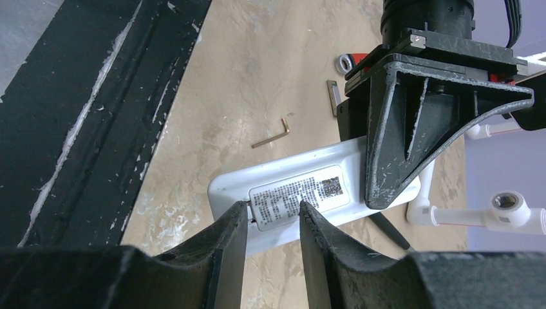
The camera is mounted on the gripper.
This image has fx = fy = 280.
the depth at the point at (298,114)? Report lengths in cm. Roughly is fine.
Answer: 38 cm.
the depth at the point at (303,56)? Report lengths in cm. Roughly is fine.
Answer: 40 cm.
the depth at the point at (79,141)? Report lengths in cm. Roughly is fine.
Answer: 22 cm.
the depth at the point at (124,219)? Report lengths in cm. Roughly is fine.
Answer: 24 cm.
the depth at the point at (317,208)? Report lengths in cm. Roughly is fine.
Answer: 16 cm.
